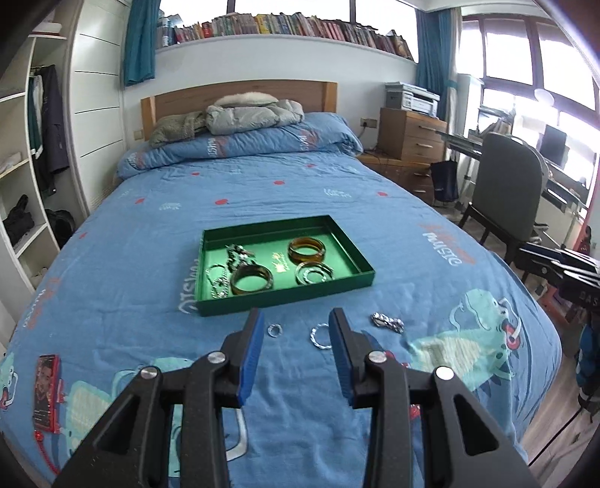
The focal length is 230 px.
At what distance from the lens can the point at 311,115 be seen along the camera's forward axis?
1.420m

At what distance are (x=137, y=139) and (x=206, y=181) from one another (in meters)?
1.289

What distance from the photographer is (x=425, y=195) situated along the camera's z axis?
184.9 cm

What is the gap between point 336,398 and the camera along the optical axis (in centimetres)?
24.0

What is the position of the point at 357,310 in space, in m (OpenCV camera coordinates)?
(0.097, 0.091, 0.350)

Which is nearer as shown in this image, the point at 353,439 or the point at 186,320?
the point at 353,439

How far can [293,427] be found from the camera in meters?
0.213

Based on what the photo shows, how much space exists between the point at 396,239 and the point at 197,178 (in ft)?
2.746

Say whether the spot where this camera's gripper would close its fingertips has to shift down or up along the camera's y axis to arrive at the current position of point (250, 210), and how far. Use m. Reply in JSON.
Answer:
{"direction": "up", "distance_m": 0.157}

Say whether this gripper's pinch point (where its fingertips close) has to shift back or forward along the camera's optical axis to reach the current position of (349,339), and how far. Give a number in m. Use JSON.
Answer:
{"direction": "back", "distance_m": 0.041}

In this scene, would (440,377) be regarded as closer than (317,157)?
Yes

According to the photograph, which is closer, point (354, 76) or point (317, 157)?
point (317, 157)

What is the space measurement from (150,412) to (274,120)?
1415 mm

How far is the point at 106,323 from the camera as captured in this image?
0.296 m

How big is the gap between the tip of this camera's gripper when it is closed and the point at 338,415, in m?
0.191

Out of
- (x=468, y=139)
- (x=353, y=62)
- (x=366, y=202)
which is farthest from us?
(x=353, y=62)

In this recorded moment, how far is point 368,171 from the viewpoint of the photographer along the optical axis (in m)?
1.087

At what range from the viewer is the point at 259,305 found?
0.348m

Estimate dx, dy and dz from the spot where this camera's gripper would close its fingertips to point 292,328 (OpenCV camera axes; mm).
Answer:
(-6, 76, 193)

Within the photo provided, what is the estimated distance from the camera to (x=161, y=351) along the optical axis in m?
0.274

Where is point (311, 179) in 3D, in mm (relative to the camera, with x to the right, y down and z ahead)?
(60, -295, 891)

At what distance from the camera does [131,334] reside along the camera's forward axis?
28.7 centimetres

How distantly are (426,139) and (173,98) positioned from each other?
205.6cm

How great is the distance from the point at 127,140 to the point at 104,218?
4.339 ft

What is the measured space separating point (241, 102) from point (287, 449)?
61.75 inches

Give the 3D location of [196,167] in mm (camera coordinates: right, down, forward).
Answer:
(-522, -439, 1057)

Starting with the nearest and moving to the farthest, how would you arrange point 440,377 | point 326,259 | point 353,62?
point 440,377
point 326,259
point 353,62
